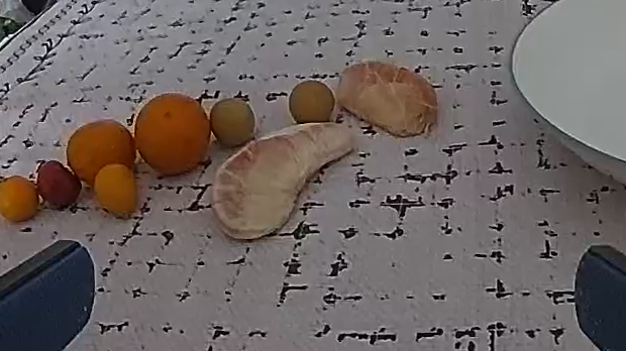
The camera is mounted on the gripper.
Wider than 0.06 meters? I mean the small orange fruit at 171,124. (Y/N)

N

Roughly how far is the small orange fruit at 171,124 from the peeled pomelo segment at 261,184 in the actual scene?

The distance is about 0.065 meters.

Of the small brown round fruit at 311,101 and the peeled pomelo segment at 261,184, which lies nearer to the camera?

Closer: the peeled pomelo segment

